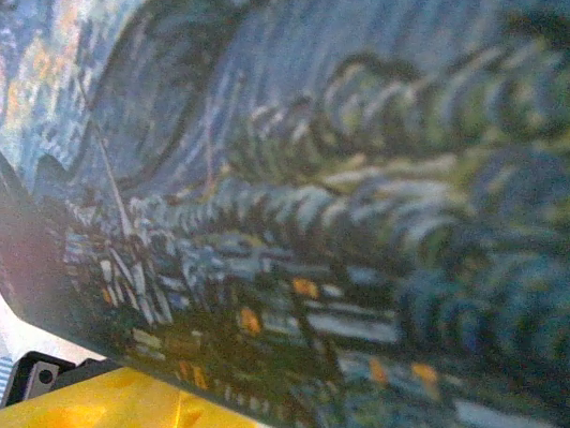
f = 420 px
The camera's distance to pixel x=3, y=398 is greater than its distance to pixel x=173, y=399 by 8 cm.
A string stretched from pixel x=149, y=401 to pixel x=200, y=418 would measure 4 cm.
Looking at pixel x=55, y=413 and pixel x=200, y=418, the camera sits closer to pixel x=55, y=413.
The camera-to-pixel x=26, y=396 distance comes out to 17 cm.
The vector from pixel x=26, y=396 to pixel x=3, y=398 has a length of 1 cm.
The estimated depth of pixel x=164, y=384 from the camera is 8 cm.
